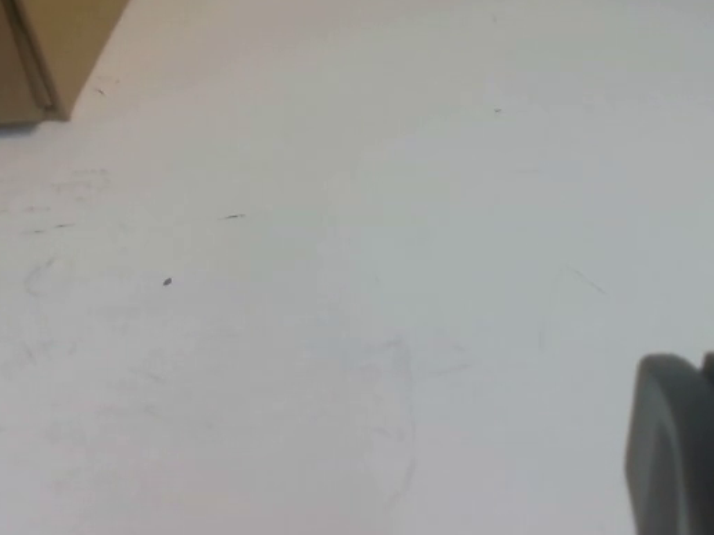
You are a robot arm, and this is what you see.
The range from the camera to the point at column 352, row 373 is 29 cm.
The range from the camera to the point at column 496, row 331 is 30 cm.
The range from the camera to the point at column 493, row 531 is 24 cm.
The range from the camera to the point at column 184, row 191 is 38 cm.
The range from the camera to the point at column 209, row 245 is 35 cm.
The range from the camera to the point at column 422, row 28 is 49 cm.
